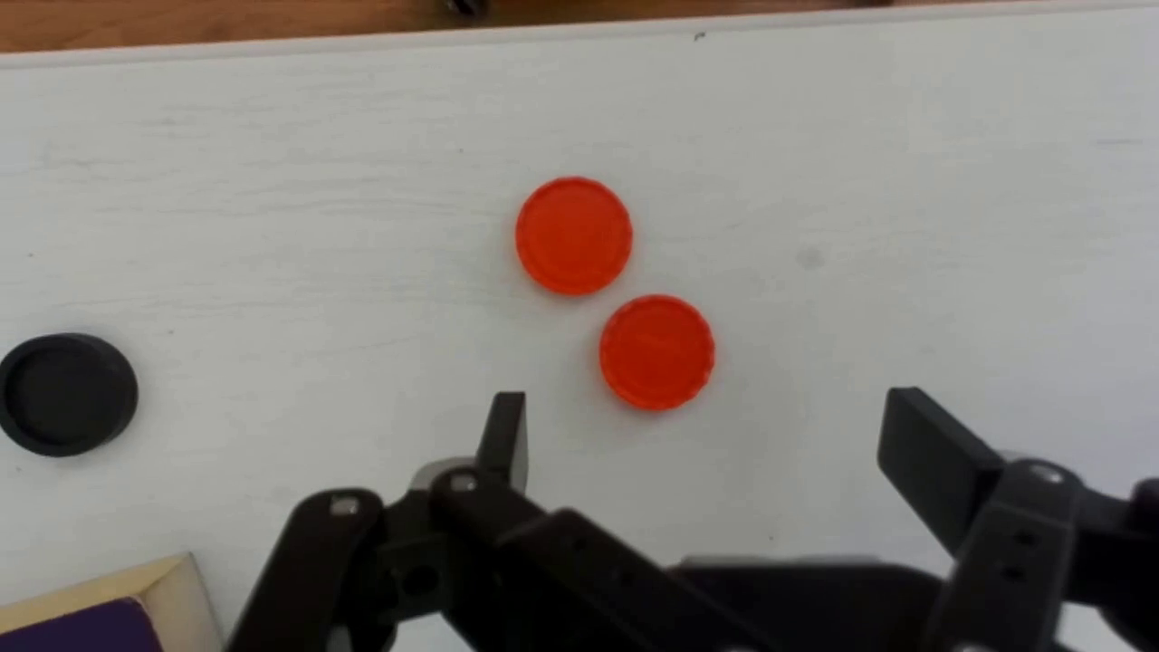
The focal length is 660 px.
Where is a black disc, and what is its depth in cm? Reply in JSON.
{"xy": [64, 394], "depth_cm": 16.9}
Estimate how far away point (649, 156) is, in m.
0.182
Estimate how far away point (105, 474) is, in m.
0.176
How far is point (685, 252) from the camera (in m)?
0.185
